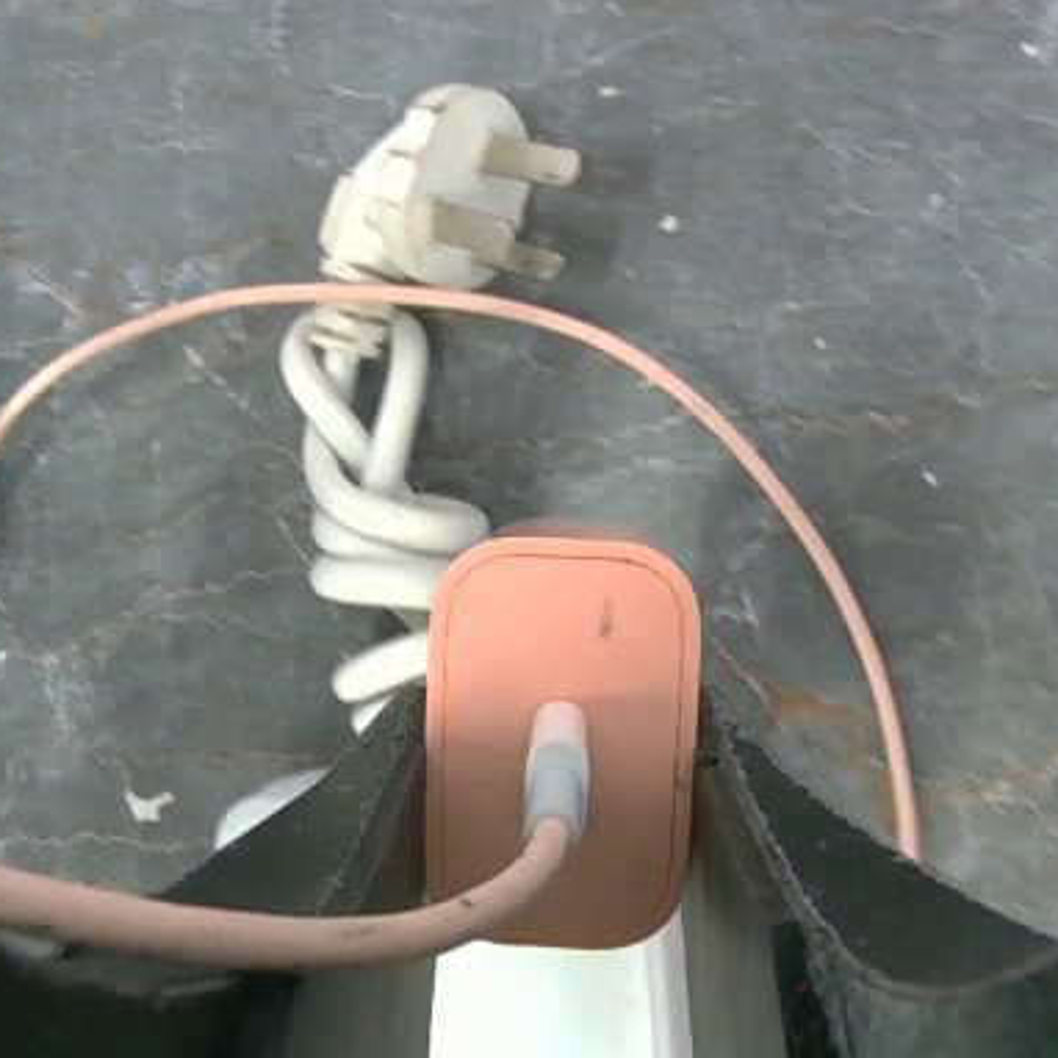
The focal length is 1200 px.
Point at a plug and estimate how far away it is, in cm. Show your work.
Position in the image: (422, 222)
Opposite edges: (433, 282), (473, 87)
Span in pixels = sqrt((473 - 433)^2 + (282 - 87)^2) = 199 px
True span: about 3.2 cm
Distance = focal length * true span / span in pixels = 1200 * 3.2 / 199 = 19.3 cm
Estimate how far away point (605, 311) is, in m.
0.213
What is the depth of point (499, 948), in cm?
19.2
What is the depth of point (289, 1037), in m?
0.070
